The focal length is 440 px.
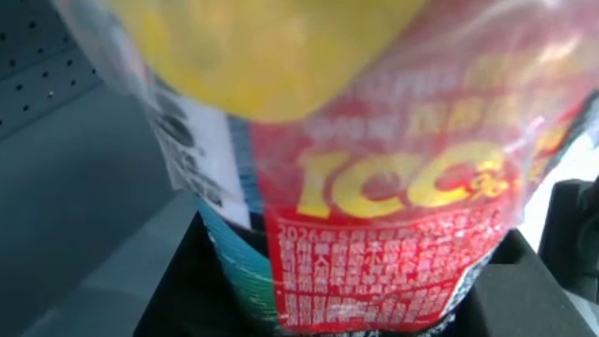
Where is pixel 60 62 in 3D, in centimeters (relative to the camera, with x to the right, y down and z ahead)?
(-19.5, -8.6, 35.6)

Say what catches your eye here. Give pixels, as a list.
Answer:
- can (414,172)

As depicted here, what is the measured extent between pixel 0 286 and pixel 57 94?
0.545ft

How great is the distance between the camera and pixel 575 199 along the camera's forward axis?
1.844ft

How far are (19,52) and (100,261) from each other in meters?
0.166

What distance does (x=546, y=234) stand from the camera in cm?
52.3

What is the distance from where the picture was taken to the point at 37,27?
324 millimetres

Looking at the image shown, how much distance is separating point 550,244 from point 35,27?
22.10 inches

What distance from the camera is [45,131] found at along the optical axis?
364 mm

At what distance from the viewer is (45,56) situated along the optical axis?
34.2 cm

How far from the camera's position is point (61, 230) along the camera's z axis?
0.313 meters

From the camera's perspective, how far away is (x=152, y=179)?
36.6 centimetres

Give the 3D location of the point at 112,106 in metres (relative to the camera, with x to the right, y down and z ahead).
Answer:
(-0.172, -0.058, 0.405)

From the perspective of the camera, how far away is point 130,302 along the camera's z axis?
0.295 m

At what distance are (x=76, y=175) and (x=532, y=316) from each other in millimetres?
351
